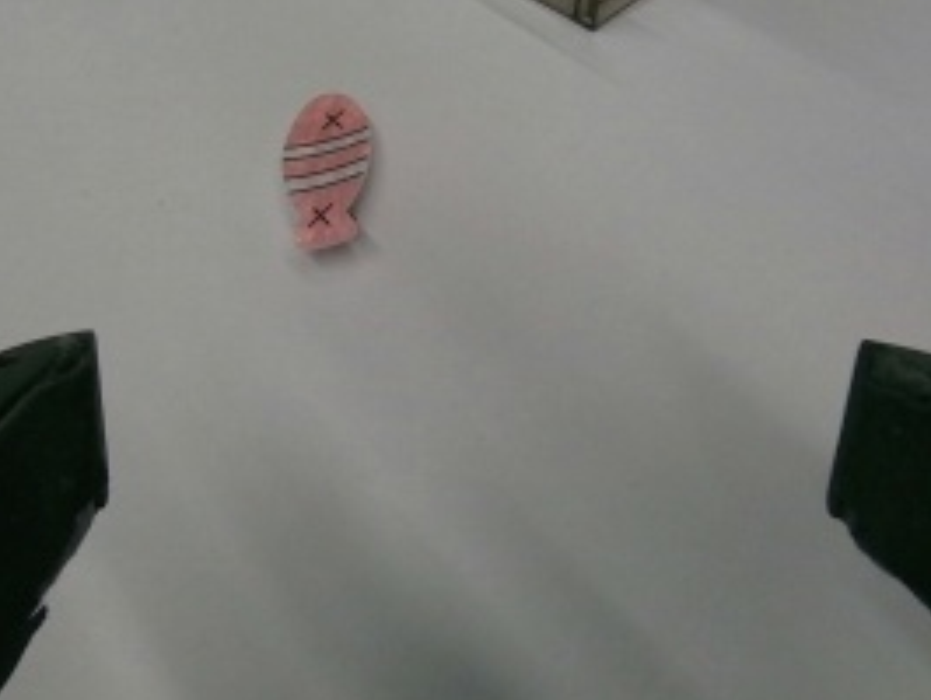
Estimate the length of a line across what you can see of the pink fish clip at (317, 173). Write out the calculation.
Physical span ≈ 2.1 cm
Edges: (285, 173), (365, 173)
Span in the image = 365 − 285 = 80 px
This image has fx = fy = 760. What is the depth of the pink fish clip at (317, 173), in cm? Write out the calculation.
Depth = focal length × physical span / span in the image = 760 × 2.1 / 80 = 19.9 cm
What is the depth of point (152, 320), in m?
0.177
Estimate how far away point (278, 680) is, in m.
0.131
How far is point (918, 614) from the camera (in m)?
0.127
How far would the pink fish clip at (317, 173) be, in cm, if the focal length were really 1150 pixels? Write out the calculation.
Depth = focal length × physical span / span in the image = 1150 × 2.1 / 80 = 30.2 cm
